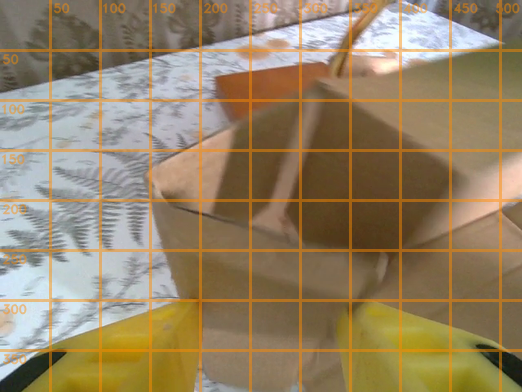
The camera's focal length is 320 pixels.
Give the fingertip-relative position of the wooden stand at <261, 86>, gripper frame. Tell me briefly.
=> 0.005 m left, 0.035 m up and 0.242 m forward to reach the wooden stand at <261, 86>.
